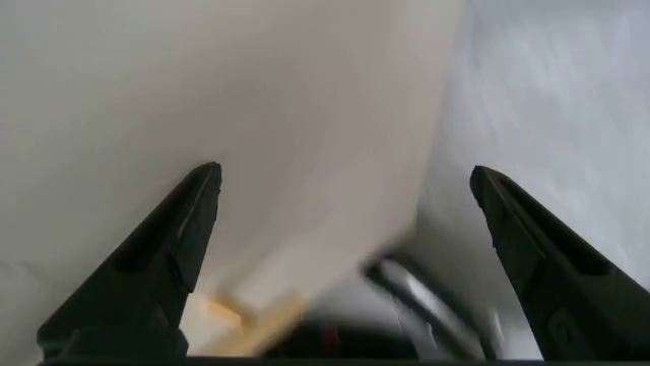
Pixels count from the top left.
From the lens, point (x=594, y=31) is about 0.563 meters away.
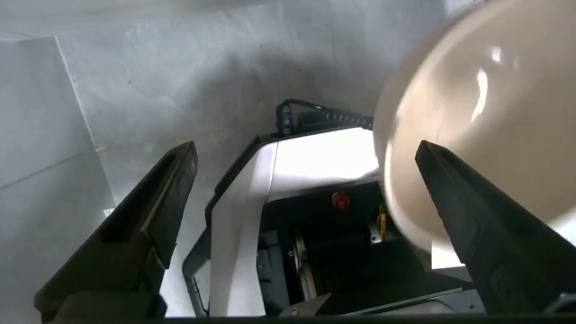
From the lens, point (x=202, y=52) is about 0.626 meters away.
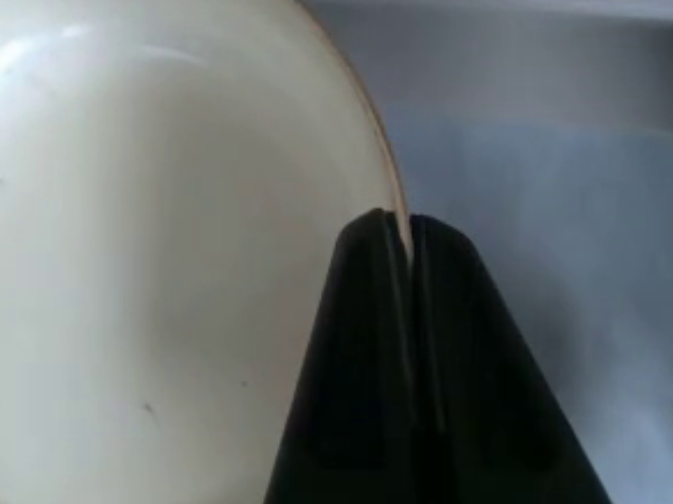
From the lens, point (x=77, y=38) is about 0.178 meters away.
